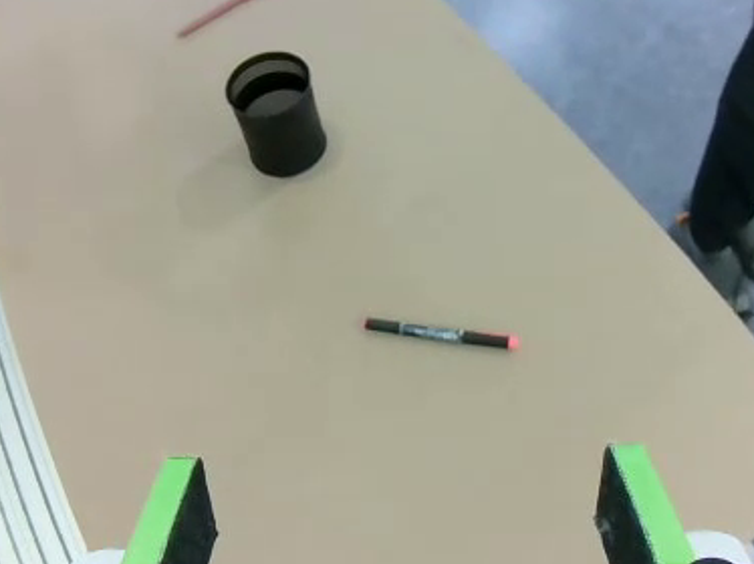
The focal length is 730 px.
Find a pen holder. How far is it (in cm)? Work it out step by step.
Position in the image: (269, 87)
Edge pixels: (260, 55), (290, 174)
Span in pixels = √((290 − 260)² + (174 − 55)²) = 123 px
Physical span ≈ 12.2 cm
Depth = focal length × physical span / span in pixels = 730 × 12.2 / 123 = 72.4 cm
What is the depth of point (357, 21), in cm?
83.2
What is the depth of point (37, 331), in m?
0.672
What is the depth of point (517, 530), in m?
0.549
